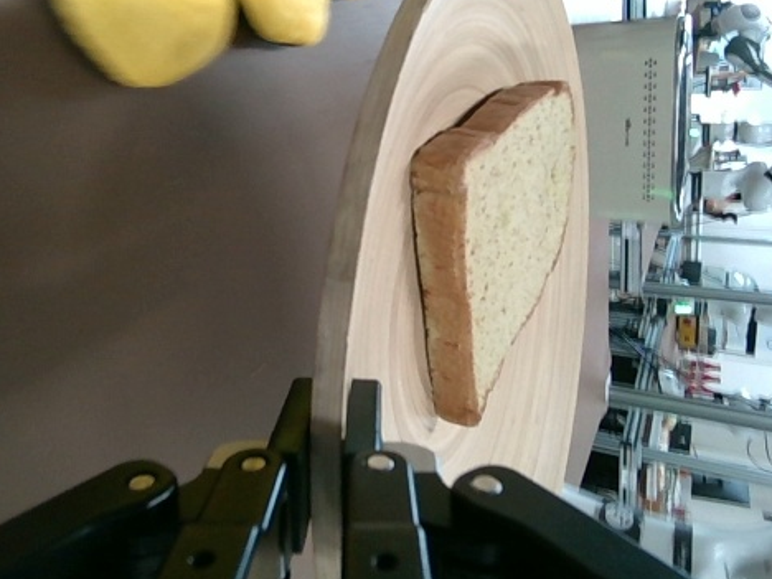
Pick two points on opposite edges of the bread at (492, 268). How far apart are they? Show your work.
Physical span ≈ 11.5 cm
Endpoints: (492, 93), (492, 390)
Apparent span = 390 - 93 = 297 px
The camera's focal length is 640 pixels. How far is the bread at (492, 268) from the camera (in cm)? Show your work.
Distance from the camera = focal length · physical span / apparent span = 640 · 11.5 / 297 = 24.8 cm
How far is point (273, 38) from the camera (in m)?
0.321
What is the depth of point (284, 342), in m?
0.368
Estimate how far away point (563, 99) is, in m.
0.270
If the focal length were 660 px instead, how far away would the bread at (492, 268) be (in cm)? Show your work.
Distance from the camera = focal length · physical span / apparent span = 660 · 11.5 / 297 = 25.6 cm
